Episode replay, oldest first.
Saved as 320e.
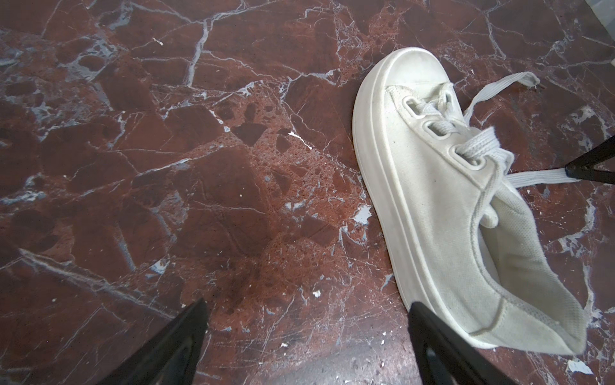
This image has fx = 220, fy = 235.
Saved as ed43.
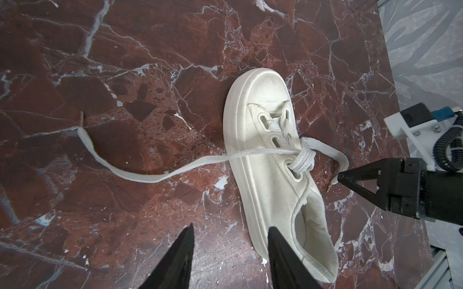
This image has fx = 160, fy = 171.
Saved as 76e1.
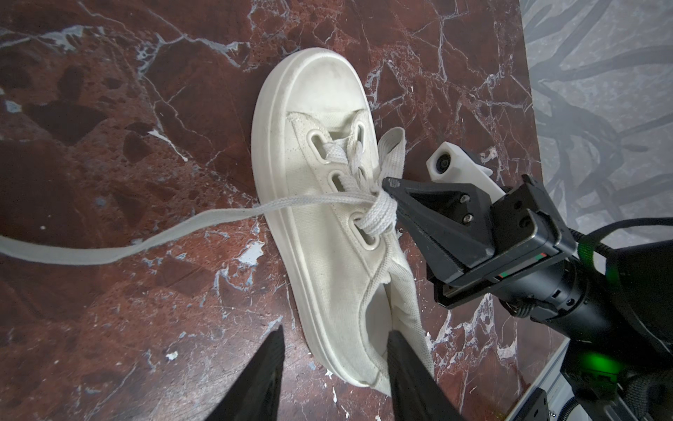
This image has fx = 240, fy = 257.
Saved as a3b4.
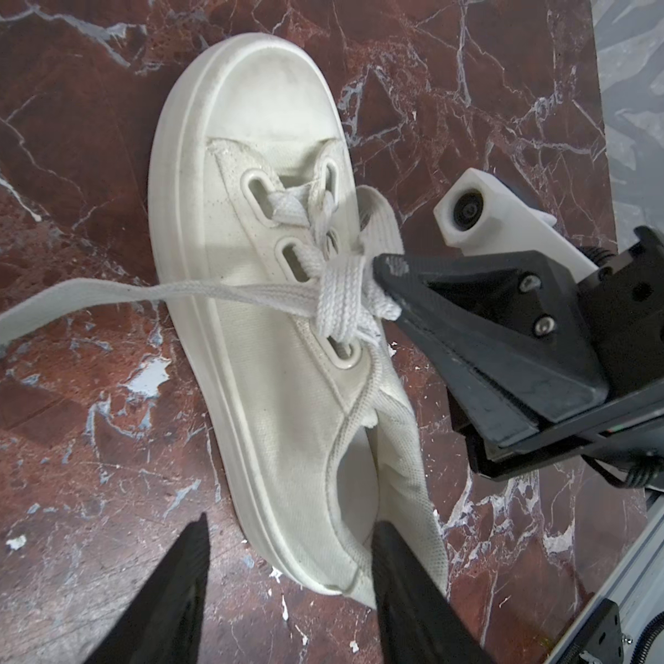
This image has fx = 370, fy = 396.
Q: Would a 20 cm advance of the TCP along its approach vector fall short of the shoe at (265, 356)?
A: no
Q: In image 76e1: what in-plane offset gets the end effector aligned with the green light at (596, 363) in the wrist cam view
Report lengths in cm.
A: About 19.7 cm right and 8.7 cm down.
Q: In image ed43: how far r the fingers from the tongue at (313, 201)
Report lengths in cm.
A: About 13.0 cm.
